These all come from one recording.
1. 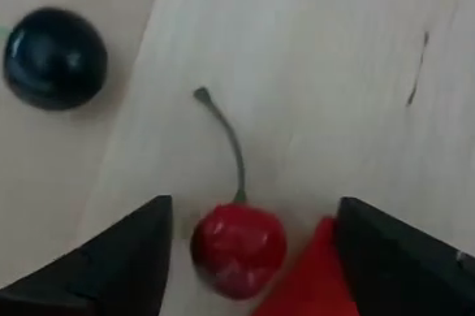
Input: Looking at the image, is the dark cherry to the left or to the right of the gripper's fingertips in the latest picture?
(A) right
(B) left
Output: (B) left
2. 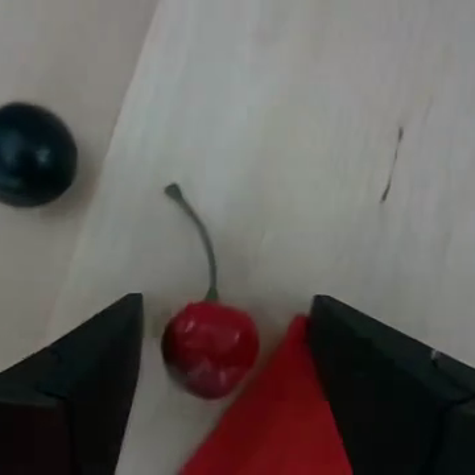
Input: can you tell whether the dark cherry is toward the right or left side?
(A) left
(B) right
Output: (A) left
